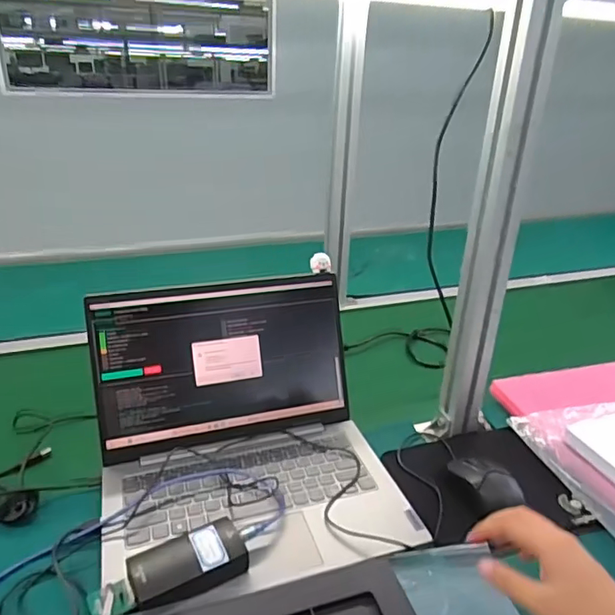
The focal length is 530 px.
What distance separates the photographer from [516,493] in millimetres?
611

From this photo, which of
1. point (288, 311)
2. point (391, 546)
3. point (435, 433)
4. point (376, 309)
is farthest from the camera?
point (376, 309)

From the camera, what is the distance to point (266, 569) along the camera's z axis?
516mm

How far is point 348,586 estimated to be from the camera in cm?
48.8

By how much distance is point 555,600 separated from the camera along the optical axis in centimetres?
40.0

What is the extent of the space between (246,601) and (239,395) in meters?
0.577

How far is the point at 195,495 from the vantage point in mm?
601

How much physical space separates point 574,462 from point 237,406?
23.66 inches

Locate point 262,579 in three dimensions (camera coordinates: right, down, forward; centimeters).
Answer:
(-4.3, 25.8, 50.2)

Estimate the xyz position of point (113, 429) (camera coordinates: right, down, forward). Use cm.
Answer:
(-23.7, 14.8, 64.5)

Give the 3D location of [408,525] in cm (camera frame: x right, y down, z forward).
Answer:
(11.0, 23.7, 57.5)

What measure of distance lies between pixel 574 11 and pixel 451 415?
94.9 centimetres

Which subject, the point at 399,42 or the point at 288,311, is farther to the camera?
the point at 288,311

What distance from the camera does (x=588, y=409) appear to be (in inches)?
30.28

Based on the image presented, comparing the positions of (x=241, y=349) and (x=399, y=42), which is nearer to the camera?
(x=241, y=349)

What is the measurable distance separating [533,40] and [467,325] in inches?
12.70

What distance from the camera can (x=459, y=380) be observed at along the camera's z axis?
706 millimetres

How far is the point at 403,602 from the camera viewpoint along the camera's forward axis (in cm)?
47.6

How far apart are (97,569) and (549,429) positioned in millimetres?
576

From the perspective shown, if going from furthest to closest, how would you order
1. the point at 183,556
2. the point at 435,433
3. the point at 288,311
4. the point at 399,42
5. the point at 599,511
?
1. the point at 288,311
2. the point at 399,42
3. the point at 435,433
4. the point at 599,511
5. the point at 183,556

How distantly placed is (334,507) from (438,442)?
20.3cm

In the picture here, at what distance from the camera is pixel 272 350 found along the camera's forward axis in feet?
3.398

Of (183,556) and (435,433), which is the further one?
(435,433)
